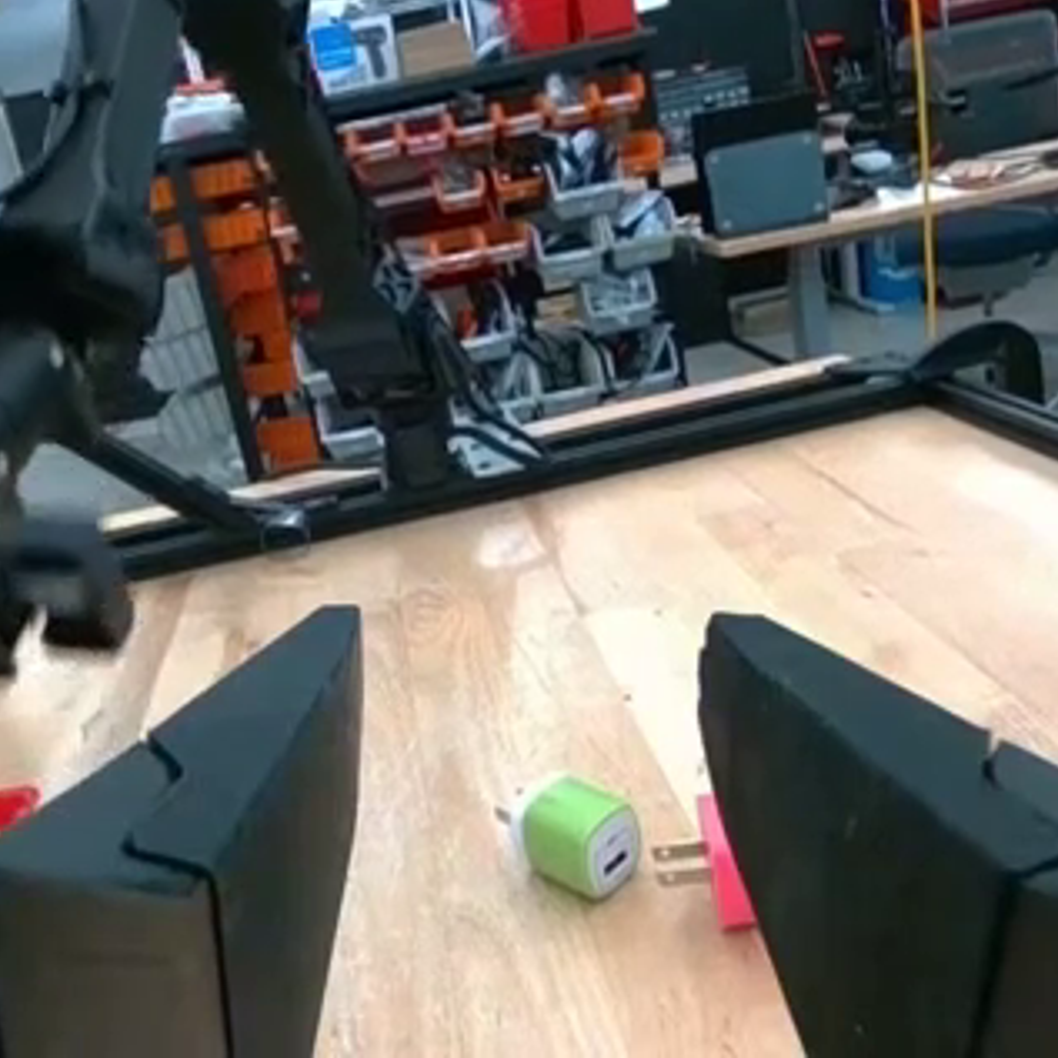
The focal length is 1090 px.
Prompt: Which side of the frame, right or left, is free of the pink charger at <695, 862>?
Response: Left

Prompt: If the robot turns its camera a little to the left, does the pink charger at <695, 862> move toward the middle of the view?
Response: No

